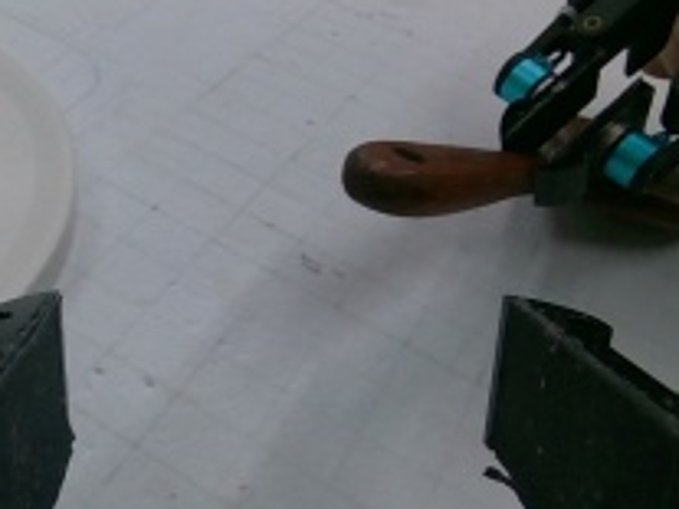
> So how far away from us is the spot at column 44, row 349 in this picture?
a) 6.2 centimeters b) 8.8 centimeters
b)
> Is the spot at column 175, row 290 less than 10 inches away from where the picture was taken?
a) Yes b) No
a)
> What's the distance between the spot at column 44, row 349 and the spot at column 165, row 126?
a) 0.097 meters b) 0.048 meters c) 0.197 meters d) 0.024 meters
c)
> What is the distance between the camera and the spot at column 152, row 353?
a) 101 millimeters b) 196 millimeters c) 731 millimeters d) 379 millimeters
b)
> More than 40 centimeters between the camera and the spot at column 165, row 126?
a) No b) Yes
a)
